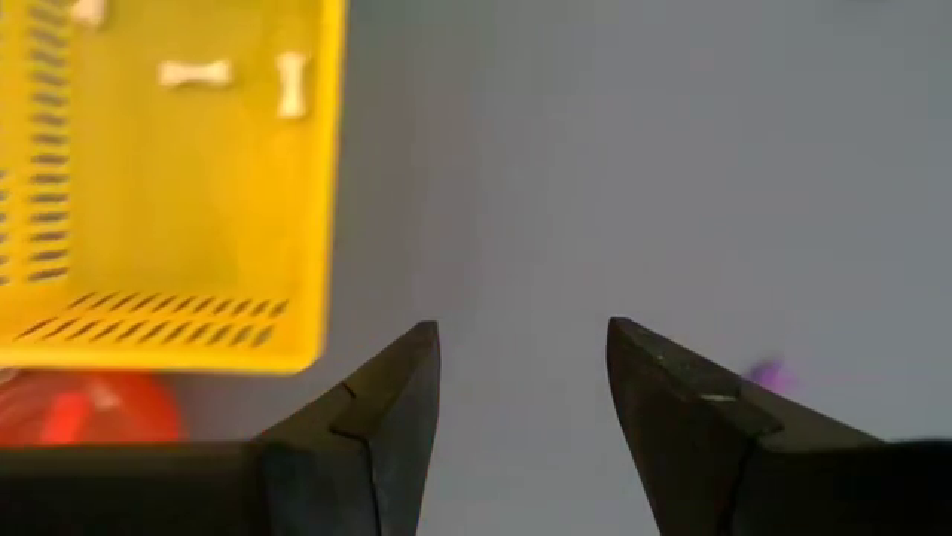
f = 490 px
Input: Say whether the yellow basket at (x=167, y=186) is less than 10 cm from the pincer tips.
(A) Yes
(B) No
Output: B
